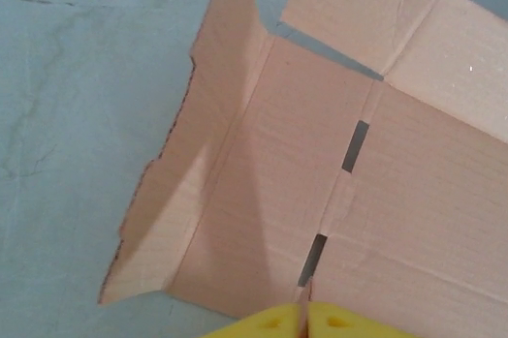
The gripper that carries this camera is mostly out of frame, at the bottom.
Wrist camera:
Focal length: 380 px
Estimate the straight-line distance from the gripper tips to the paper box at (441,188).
About 3.4 in.
